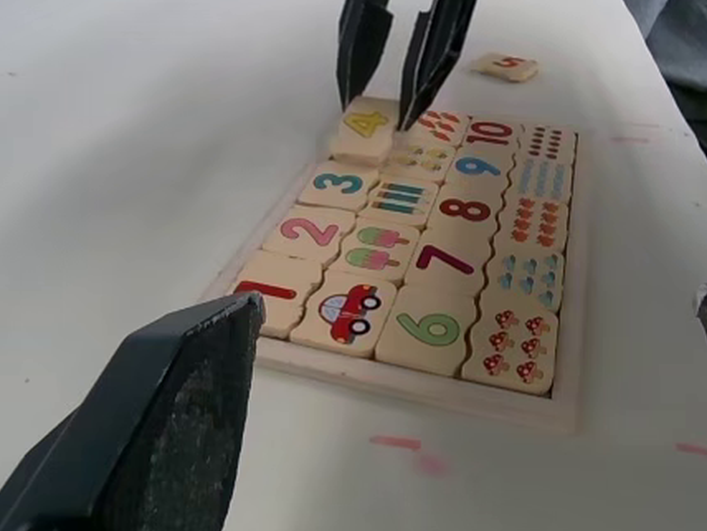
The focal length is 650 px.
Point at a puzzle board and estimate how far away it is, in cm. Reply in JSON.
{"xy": [418, 277], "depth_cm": 23.5}
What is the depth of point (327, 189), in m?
0.281
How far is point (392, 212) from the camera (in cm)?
26.9
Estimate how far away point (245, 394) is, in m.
0.096
